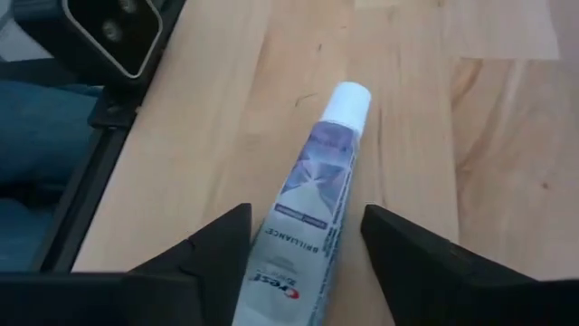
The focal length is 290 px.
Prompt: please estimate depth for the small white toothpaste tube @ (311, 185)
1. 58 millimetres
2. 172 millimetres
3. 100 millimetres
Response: 3.

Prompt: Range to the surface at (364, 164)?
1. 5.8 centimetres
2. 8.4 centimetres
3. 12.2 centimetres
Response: 3.

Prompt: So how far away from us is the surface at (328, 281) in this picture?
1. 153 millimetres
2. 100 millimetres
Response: 2.

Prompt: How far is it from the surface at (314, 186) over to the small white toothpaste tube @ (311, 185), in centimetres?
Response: 0.1 centimetres

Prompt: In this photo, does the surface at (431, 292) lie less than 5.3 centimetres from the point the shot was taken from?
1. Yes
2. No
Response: 2.

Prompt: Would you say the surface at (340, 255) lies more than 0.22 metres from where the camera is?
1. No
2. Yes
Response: 1.

